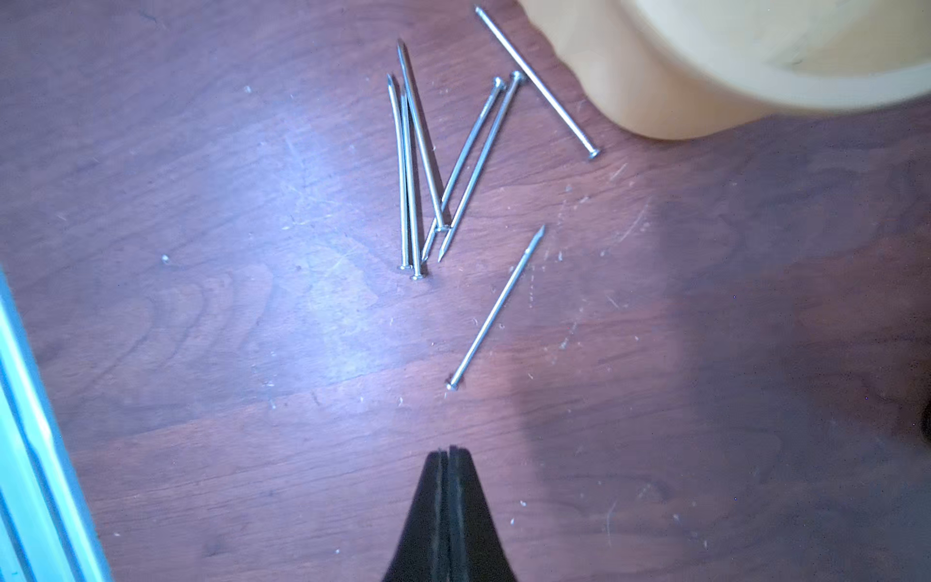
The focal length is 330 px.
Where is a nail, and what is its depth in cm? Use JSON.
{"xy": [525, 257], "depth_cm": 13.2}
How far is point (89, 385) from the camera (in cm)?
15.8
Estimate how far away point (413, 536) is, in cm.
6.5
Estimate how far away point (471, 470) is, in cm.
8.4
